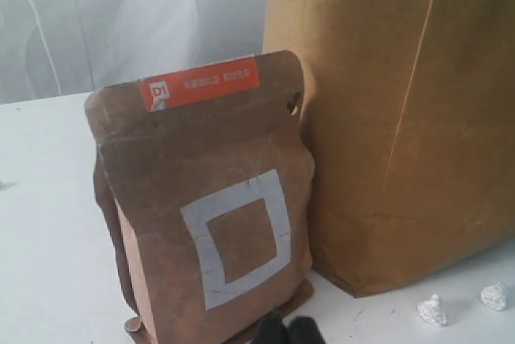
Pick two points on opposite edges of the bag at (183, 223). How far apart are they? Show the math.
True size ≈ 11.6 cm
Edge pixels: (111, 238), (309, 197)
Size in pixels = √((309 - 111)² + (238 - 197)²) = 202 px
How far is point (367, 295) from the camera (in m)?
0.343
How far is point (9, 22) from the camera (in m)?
0.630
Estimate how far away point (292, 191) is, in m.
0.289
